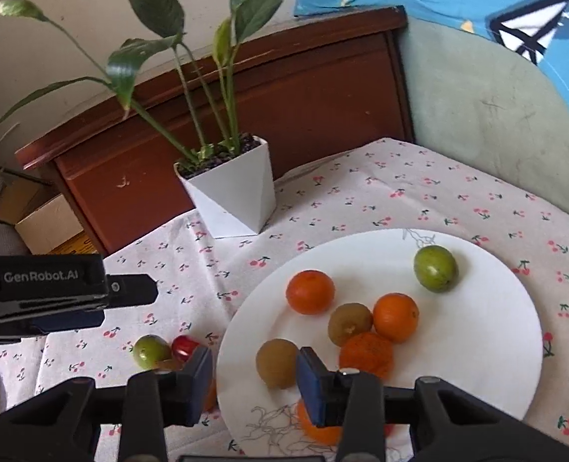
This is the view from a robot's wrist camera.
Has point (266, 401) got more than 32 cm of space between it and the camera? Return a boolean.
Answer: false
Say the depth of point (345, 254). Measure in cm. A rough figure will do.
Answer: around 29 cm
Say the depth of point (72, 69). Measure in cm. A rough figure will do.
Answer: around 64 cm
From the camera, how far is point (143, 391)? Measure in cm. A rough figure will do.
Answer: around 8 cm
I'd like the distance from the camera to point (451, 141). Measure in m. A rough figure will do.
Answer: around 0.44 m
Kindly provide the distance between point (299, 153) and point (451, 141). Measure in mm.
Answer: around 200 mm
